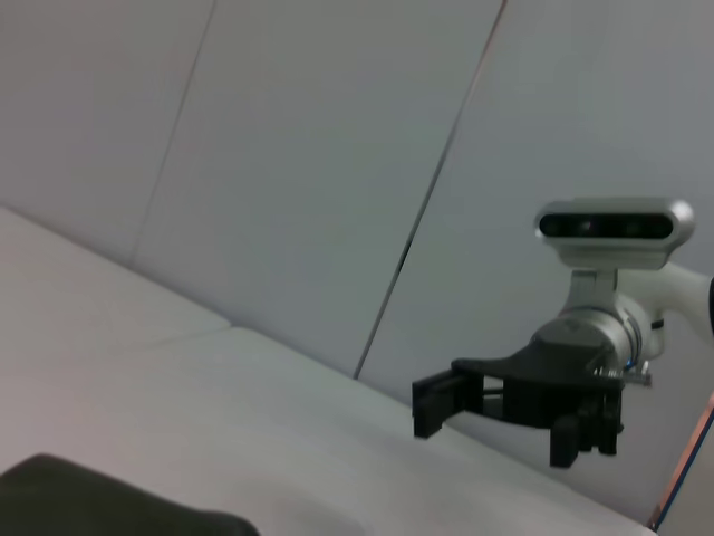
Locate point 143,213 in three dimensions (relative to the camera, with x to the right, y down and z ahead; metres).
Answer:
(-0.301, -0.085, 0.997)

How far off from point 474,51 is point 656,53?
20.2 cm

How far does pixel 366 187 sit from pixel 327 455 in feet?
1.210

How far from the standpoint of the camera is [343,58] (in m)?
0.880

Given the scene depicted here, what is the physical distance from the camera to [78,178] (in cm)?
102.5

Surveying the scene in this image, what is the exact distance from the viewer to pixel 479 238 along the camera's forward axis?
0.841m

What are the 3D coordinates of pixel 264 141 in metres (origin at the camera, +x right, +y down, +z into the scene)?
(-0.115, -0.178, 0.925)

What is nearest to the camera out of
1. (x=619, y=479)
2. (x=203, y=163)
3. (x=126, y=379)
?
(x=126, y=379)

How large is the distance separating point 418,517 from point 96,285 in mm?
512

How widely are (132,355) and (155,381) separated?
5.6 cm

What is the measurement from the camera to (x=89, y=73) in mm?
1004

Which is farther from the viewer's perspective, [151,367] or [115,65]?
[115,65]

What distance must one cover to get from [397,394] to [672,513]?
0.350 m

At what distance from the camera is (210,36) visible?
94.1 cm

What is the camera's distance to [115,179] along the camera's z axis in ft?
3.303

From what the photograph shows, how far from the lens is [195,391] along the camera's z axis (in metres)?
0.678

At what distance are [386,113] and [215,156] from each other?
252 mm

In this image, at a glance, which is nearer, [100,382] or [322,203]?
[100,382]

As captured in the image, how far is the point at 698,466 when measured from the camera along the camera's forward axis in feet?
2.662

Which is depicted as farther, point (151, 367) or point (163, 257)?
point (163, 257)

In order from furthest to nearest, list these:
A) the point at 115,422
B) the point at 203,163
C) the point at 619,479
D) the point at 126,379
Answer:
the point at 203,163
the point at 619,479
the point at 126,379
the point at 115,422

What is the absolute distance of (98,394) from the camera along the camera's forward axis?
594mm

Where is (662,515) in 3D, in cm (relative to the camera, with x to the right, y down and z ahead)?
(36.6, 28.5, 80.3)
